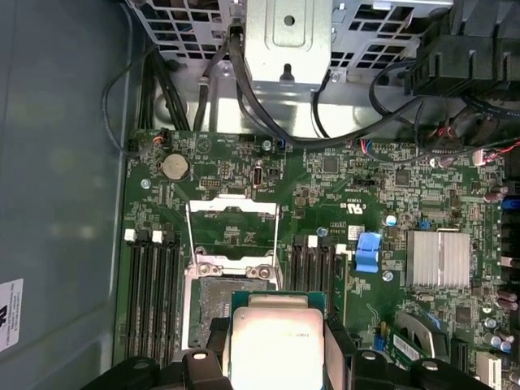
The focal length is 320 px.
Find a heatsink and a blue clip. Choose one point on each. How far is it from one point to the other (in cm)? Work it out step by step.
Heatsink: pixel (439, 255), depth ≈ 24.3 cm
Blue clip: pixel (367, 252), depth ≈ 25.0 cm
Gap in the image plane ≈ 5.3 cm
Depth gap = 25.0 − 24.3 = 0.7 cm
Straight-line distance = √(gap in the image plane² + depth gap²) = √(5.3² + 0.7²) = 5.3 cm
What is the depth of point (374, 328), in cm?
25.0
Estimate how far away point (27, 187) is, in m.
0.144
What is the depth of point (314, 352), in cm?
14.7
